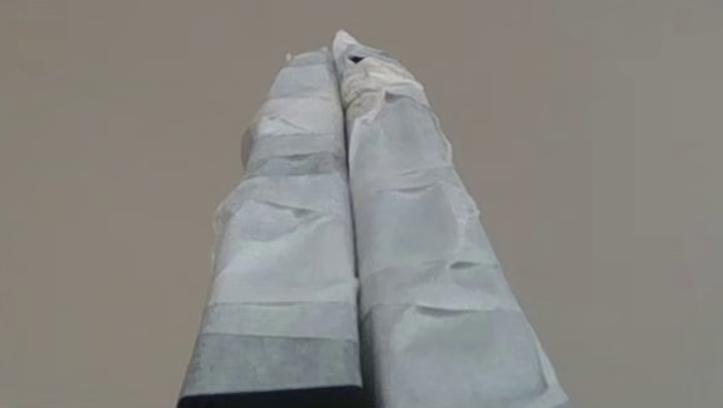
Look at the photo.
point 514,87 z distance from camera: 29.5 cm
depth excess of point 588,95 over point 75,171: 4.3 cm
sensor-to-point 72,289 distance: 23.4 cm
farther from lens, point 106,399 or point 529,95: point 529,95
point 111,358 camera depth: 22.6 cm
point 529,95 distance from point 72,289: 16.8 cm
